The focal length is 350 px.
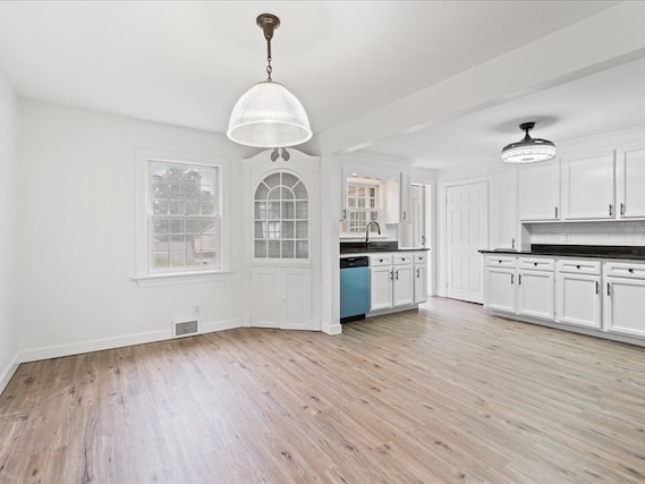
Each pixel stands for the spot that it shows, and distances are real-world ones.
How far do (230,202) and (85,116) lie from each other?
69.2 inches

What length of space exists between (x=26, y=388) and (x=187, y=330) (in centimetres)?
161

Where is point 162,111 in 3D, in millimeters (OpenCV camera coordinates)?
(-1674, -1364, 3663)

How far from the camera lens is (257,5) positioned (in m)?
1.98

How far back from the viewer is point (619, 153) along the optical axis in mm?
4412

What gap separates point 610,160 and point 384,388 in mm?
4120

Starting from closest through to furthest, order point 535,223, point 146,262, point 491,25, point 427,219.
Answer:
point 491,25
point 146,262
point 535,223
point 427,219

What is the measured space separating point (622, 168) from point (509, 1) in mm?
3595

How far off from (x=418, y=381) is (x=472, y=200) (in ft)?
14.2

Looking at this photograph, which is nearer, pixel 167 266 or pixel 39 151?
pixel 39 151

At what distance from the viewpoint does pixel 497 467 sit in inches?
74.9

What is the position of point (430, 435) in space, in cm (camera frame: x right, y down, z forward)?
(66, 119, 219)

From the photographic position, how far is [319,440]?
2139mm

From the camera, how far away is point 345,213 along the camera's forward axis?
4992mm

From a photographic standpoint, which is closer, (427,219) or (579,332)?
(579,332)

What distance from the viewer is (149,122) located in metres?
3.97

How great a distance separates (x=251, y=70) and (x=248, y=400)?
100 inches

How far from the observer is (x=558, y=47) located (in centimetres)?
224

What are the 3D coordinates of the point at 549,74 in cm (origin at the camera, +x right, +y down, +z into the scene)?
(144, -107, 228)

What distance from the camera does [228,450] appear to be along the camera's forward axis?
2.03m

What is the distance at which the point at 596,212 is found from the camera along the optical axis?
463cm

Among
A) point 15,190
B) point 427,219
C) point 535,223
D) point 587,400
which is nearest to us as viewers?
point 587,400

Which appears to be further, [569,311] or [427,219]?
[427,219]
